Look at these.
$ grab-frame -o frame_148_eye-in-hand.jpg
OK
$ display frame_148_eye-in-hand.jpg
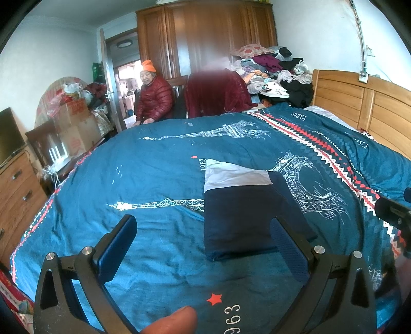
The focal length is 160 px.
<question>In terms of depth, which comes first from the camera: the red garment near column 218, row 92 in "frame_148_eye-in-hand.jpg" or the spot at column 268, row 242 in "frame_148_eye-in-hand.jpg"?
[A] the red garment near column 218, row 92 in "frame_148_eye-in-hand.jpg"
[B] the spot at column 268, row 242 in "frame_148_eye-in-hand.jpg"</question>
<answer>B</answer>
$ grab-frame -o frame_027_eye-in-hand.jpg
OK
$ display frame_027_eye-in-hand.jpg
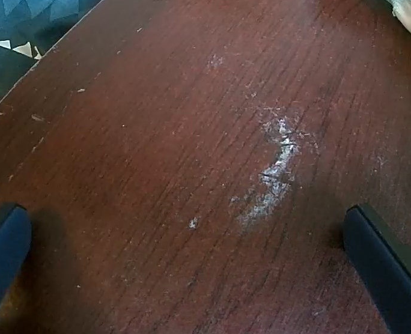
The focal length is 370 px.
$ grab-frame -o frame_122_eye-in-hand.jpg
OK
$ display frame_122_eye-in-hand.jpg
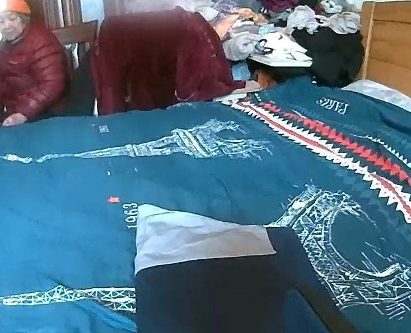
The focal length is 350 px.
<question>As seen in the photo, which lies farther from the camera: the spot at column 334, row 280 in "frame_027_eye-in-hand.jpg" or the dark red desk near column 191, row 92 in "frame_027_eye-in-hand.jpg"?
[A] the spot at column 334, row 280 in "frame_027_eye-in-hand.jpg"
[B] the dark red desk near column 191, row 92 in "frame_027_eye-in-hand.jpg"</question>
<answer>B</answer>
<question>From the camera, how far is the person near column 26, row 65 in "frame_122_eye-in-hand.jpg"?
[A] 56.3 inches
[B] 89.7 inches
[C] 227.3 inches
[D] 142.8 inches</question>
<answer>A</answer>
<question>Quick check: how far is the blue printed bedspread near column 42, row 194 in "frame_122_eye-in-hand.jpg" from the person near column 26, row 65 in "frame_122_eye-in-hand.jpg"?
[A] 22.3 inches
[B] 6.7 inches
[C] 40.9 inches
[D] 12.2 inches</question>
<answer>C</answer>
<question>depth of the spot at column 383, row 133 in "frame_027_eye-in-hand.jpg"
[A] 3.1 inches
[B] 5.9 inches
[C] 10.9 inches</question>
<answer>B</answer>
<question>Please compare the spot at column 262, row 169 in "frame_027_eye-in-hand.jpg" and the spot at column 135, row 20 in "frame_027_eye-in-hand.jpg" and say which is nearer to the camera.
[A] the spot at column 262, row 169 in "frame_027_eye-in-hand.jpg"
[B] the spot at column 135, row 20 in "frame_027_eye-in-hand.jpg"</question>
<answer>A</answer>
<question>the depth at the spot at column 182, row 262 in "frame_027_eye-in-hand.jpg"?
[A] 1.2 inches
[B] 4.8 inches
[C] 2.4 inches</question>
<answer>B</answer>
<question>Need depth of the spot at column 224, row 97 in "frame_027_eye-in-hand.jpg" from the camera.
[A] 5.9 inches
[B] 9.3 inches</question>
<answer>A</answer>
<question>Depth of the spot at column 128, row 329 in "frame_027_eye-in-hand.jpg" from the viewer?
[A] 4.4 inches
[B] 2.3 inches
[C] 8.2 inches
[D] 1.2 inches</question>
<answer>A</answer>
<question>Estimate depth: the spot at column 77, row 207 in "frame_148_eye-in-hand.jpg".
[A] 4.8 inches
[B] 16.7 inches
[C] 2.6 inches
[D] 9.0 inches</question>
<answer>B</answer>
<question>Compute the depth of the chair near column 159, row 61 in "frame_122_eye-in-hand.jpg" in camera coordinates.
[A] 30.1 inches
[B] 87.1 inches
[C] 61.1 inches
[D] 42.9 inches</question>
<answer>C</answer>
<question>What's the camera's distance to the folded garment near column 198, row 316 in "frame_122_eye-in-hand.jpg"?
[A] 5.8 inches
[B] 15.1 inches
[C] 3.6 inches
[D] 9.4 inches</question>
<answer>B</answer>
